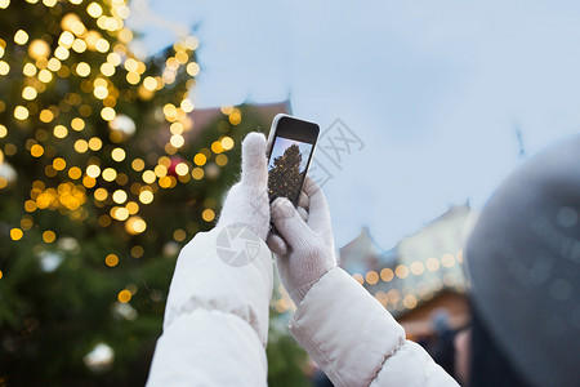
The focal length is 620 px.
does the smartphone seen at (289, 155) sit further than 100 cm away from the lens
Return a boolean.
False
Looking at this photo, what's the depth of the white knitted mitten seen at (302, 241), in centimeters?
It's 63.2 cm away.
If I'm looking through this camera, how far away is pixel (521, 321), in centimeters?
It's 45.0 cm away.
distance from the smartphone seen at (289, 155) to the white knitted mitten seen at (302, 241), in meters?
0.122 m
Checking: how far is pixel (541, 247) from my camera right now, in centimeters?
About 44.7 cm from the camera.
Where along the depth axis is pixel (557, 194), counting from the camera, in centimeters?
Pixel (557, 194) sits about 44.3 cm away.
